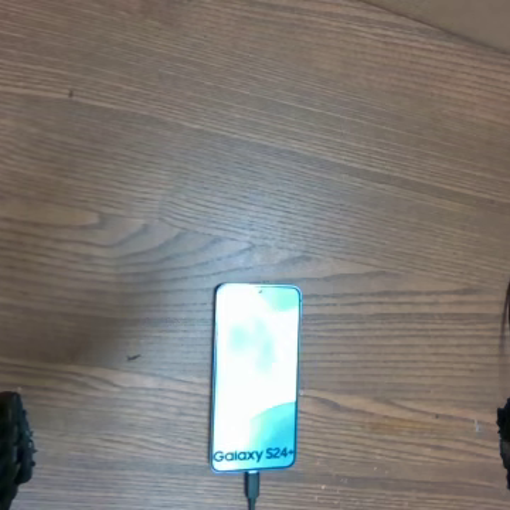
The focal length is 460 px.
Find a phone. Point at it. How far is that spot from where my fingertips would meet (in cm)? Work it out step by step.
Where the fingertips would meet: at (245, 418), depth: about 9.5 cm
Phone: at (257, 309), depth: about 39.2 cm
Ahead = object depth - fingertip depth = 39.2 - 9.5 = 29.7 cm
Right of the fingertips: about 0.7 cm
Down from the fingertips: about 1.2 cm
Distance = sqrt(ahead^2 + right^2 + down^2) = sqrt(29.7^2 + 0.7^2 + 1.2^2) = 29.7 cm
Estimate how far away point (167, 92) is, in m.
0.390
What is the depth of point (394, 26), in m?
0.451
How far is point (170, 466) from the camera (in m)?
0.378
